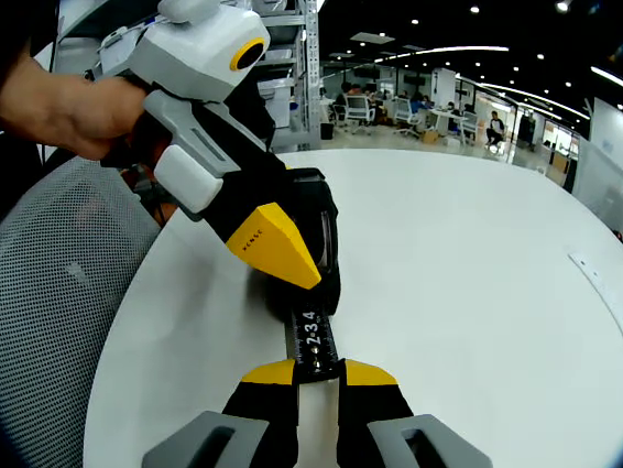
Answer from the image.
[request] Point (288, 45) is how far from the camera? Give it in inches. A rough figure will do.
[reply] Approx. 45 in
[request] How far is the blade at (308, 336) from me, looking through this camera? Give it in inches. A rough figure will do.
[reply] Approx. 5 in
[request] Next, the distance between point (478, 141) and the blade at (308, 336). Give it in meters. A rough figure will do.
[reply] Approx. 5.67 m
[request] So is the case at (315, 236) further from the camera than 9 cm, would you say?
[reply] Yes
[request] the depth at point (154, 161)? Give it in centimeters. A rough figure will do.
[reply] Approx. 10 cm
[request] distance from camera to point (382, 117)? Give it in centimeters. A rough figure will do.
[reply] Approx. 460 cm
